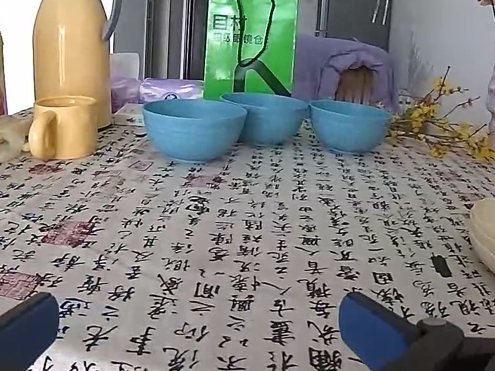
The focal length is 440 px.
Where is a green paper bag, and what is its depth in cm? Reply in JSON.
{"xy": [253, 22], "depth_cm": 78.7}
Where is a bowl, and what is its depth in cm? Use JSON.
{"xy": [187, 129], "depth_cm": 56.7}
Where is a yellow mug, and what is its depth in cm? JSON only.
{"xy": [62, 132], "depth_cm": 58.7}
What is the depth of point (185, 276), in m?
0.346
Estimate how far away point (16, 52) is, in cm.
306.3
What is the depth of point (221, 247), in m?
0.394
